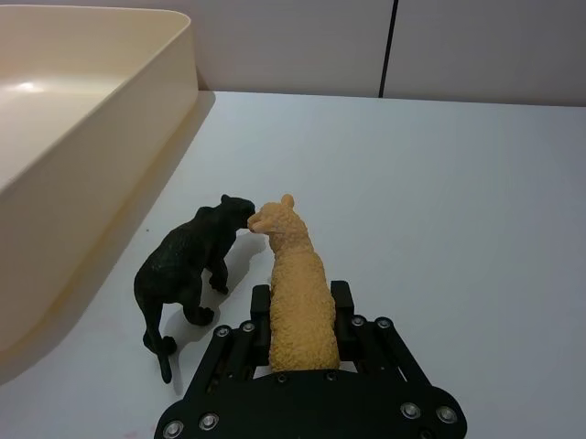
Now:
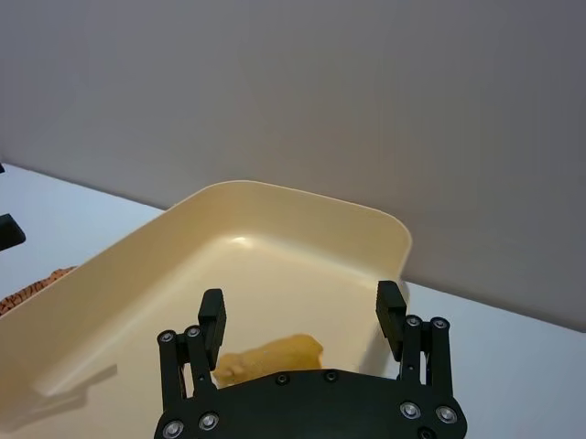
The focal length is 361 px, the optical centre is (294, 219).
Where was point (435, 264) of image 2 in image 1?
[233, 65]
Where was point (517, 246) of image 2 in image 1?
[293, 21]
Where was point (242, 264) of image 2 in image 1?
[33, 106]
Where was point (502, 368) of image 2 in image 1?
[294, 127]
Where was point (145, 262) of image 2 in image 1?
out of view
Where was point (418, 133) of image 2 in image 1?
out of view
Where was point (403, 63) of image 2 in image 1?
out of view
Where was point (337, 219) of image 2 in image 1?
[123, 32]
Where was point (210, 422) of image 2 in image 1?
on the gripper
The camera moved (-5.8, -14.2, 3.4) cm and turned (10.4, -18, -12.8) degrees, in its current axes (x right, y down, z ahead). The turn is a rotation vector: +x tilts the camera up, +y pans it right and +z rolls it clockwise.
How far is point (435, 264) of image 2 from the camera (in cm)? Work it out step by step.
In image 1: (233, 65)
Lens distortion: small
With the camera's turn undone = (233, 65) rotated by (-10.4, 18, 12.8) degrees = (374, 140)
Parallax in y = 140 - 264 = -124 px
Pixels from centre = 140 - 219 = -79 px
Depth = (focal length × move down - pixels from centre × move ahead) / parallax = (361 × (-14.2) - (-79) × 3.4) / (-124) = (-5126.2 - (-268.6)) / (-124) = -4857.6 / (-124) = 39.2 cm
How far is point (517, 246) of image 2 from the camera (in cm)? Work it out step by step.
In image 1: (293, 21)
Lens distortion: small
With the camera's turn undone = (293, 21) rotated by (-10.4, 18, 12.8) degrees = (442, 106)
Parallax in y = 106 - 246 = -140 px
Pixels from centre = 106 - 219 = -113 px
Depth = (focal length × move down - pixels from centre × move ahead) / parallax = (361 × (-14.2) - (-113) × 3.4) / (-140) = (-5126.2 - (-384.2)) / (-140) = -4742 / (-140) = 33.9 cm
